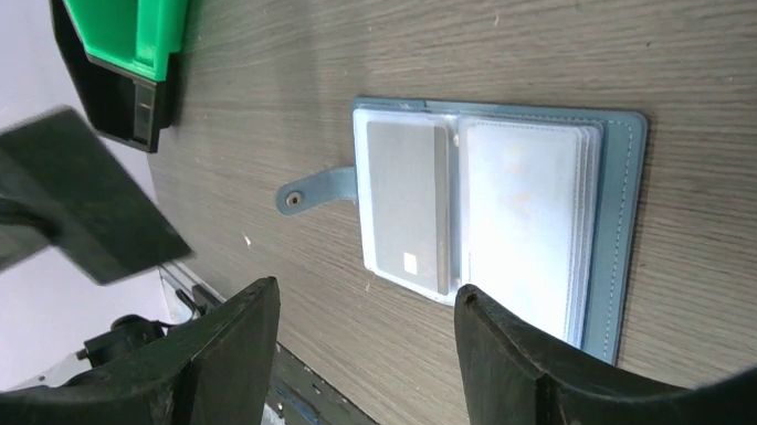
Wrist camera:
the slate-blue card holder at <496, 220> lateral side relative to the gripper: right
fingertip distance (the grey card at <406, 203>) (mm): 102
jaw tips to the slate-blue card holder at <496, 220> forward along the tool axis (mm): 52
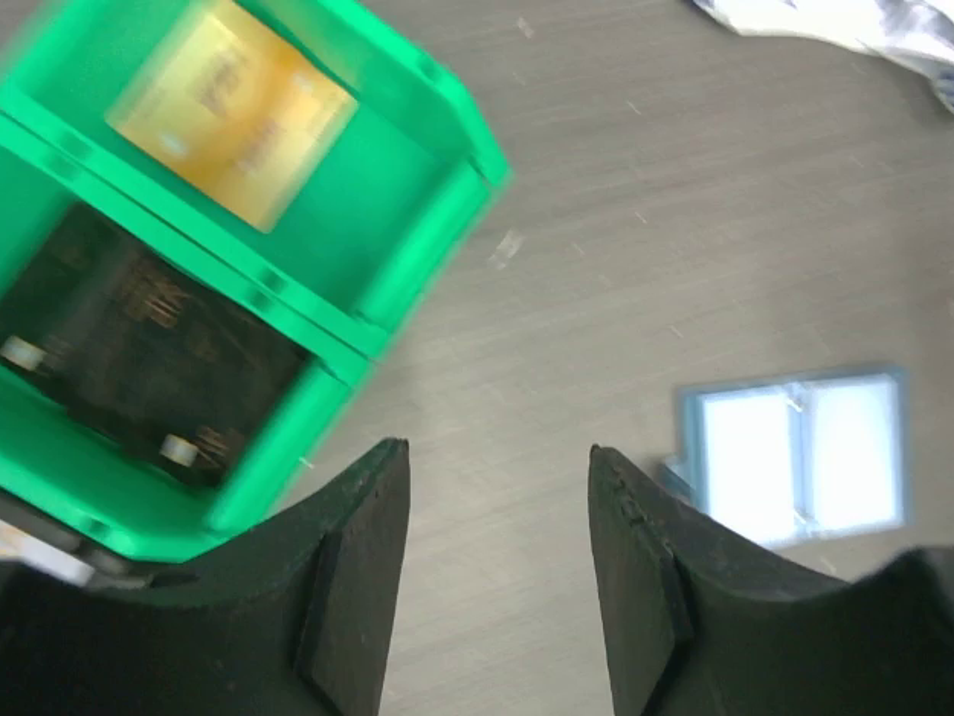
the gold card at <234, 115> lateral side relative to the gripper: left
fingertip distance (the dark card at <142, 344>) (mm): 248
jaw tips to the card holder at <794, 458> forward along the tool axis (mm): 138
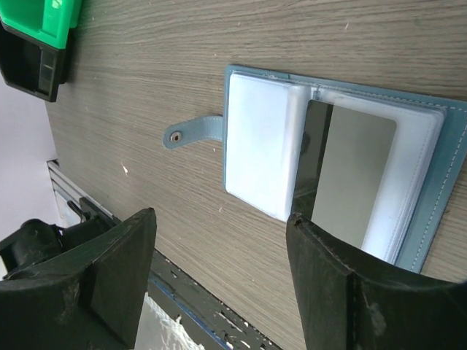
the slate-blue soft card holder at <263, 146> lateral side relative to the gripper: right
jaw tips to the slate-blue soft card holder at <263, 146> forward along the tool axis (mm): 77
